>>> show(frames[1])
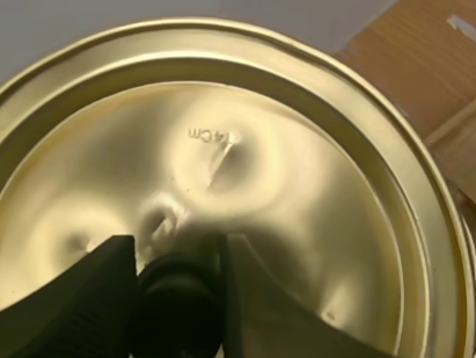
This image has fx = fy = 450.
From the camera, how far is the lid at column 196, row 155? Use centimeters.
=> 14.3 centimeters
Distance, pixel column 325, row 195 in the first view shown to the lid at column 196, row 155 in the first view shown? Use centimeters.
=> 4.2 centimeters
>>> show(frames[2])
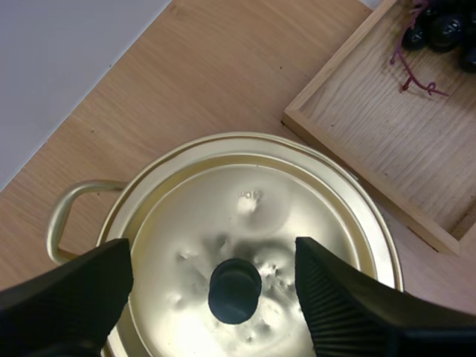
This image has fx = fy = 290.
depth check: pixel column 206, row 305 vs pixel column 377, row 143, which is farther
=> pixel column 377, row 143
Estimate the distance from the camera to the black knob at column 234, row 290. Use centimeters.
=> 13.2 centimeters
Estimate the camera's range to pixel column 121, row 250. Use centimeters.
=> 10.9 centimeters
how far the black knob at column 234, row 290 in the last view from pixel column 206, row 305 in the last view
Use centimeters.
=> 3.4 centimeters
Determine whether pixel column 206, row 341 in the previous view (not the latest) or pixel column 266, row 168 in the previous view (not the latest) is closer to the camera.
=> pixel column 206, row 341 in the previous view (not the latest)
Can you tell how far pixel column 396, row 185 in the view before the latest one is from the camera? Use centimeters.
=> 13.8 centimeters
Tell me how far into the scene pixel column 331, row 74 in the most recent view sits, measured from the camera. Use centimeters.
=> 23.2 centimeters
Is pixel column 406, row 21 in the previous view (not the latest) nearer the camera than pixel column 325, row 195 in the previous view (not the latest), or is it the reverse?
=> pixel column 325, row 195 in the previous view (not the latest)
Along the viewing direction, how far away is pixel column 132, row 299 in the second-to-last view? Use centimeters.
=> 11.8 centimeters
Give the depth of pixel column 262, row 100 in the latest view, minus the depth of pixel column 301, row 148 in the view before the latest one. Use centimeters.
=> 10.1 centimeters
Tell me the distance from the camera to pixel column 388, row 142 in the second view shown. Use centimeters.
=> 22.4 centimeters
